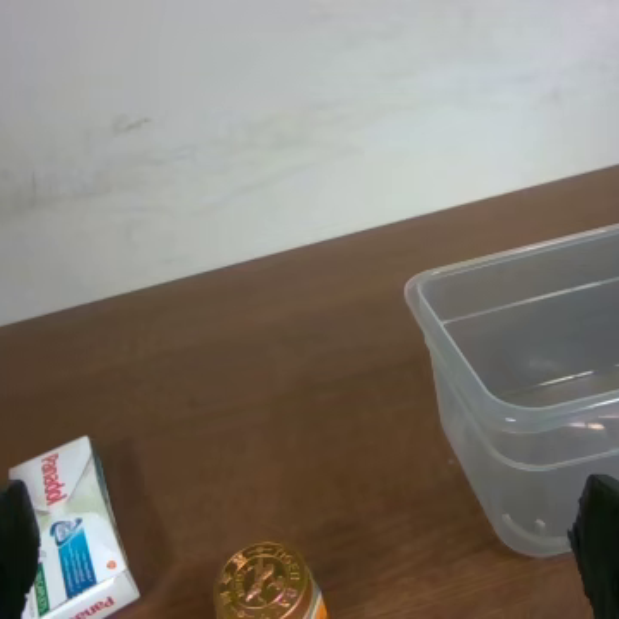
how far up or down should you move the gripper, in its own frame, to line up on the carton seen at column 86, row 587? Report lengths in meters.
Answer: 0.163 m down
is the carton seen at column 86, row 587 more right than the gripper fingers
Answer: no
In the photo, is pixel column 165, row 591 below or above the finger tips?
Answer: below
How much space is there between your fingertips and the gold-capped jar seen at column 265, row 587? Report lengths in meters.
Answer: approximately 0.145 m
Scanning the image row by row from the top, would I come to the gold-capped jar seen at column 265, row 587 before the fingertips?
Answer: no
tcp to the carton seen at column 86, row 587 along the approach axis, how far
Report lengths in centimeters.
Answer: approximately 10.9 cm
